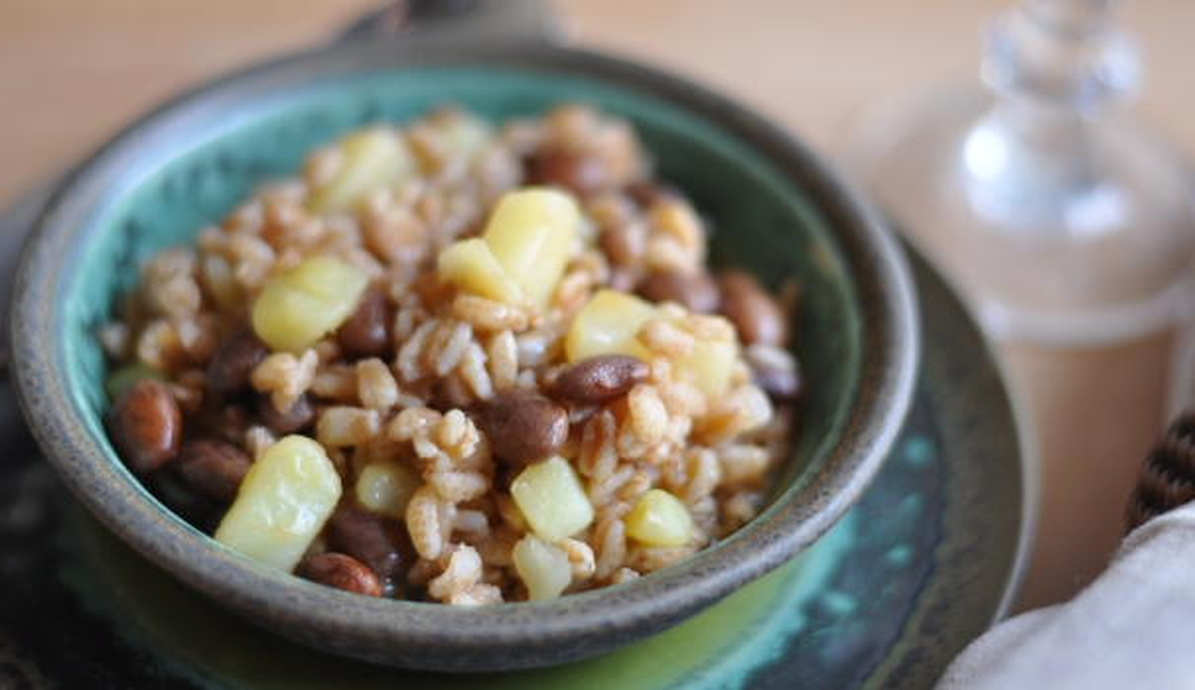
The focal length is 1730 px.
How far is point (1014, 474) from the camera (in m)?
0.276
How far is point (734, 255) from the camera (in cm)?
31.8
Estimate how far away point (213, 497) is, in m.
0.256
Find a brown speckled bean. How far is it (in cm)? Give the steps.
Position in the image: (146, 426)
Edges: (144, 472), (148, 379)
Apparent span = √((148 - 144)² + (472 - 379)²) = 93 px
Physical span ≈ 1.4 cm
Depth = focal length × physical span / apparent span = 1730 × 1.4 / 93 = 26.0 cm
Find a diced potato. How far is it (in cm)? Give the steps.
Position in the image: (282, 503)
Edges: (249, 556), (320, 446)
Apparent span = √((320 - 249)² + (556 - 446)²) = 131 px
Physical span ≈ 1.9 cm
Depth = focal length × physical span / apparent span = 1730 × 1.9 / 131 = 25.1 cm
